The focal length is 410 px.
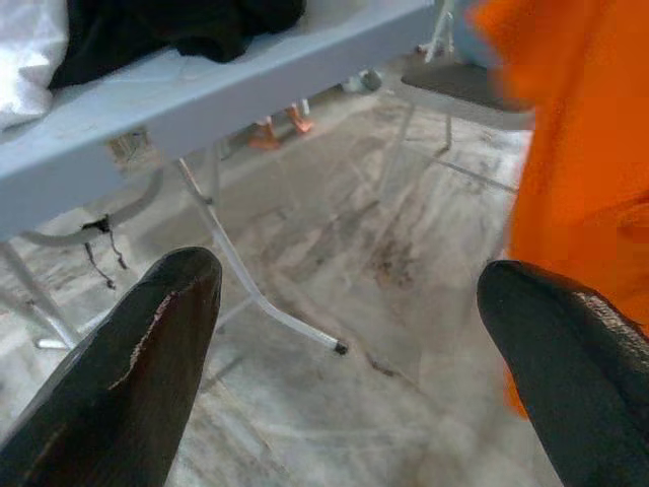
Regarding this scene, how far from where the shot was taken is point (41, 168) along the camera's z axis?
0.29m

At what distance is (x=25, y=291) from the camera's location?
70.9 cm

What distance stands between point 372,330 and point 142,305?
3.217ft

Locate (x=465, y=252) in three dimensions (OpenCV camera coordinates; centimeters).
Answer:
(39.0, 2.1, 117.7)

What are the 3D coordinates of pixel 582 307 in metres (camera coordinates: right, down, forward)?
(0.044, 0.011, 0.071)

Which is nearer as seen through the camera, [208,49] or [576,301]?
[576,301]

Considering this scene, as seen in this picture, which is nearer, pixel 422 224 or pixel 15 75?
pixel 15 75

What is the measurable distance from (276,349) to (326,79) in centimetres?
72.8

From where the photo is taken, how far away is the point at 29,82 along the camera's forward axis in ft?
1.14

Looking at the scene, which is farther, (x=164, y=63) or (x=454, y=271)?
(x=454, y=271)

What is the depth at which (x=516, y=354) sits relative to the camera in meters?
0.09

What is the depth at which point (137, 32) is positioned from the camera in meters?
0.40

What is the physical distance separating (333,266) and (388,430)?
0.47m

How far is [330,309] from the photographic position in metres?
1.07

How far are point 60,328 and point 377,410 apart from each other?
63.8 centimetres

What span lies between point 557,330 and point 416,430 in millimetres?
871

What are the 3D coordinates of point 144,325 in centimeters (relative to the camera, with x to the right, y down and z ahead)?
(-2.9, 1.3, 6.5)

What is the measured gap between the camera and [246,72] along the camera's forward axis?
37.3 centimetres

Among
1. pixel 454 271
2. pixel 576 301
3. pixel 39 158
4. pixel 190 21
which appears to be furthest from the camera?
pixel 454 271

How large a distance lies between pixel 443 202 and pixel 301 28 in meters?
0.98

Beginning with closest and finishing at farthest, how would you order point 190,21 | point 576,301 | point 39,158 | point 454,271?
1. point 576,301
2. point 39,158
3. point 190,21
4. point 454,271

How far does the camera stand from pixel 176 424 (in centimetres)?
7.4

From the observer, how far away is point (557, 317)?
7.3 centimetres
